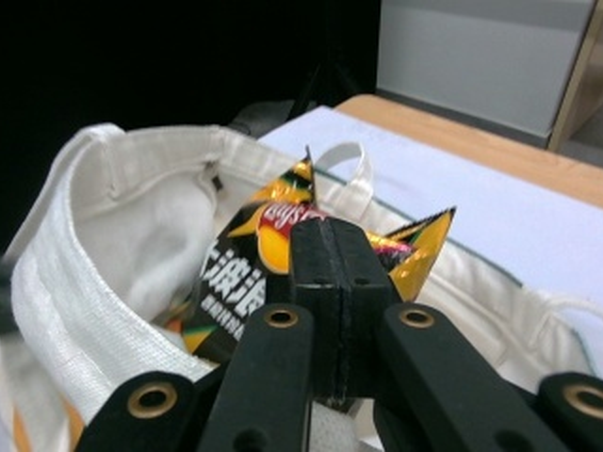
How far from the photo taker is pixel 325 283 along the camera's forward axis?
0.268ft

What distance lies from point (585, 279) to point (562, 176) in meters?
0.164

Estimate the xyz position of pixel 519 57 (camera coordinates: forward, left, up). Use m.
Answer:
(1.318, -0.692, 0.537)

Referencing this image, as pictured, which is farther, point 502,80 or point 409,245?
point 502,80

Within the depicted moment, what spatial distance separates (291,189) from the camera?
0.821 ft

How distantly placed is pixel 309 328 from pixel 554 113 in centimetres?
155.8

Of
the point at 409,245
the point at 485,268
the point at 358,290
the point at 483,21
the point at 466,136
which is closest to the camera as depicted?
the point at 358,290

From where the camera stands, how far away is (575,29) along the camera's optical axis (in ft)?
3.858

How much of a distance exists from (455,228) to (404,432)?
0.335 meters

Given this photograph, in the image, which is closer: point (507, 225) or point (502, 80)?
point (507, 225)

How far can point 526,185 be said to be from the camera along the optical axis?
0.413 m

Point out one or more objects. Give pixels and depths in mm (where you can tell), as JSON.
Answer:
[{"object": "snack packet", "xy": [266, 247], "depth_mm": 214}, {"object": "table", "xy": [570, 247], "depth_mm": 348}, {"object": "tote bag", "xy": [97, 283]}]

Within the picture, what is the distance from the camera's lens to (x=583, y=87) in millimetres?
1307

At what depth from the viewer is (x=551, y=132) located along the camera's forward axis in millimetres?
1381

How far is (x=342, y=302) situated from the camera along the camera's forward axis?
82 mm

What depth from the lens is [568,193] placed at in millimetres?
422

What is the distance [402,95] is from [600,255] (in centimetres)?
148.7

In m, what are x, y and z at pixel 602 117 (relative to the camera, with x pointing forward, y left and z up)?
(1.566, -1.128, 0.408)
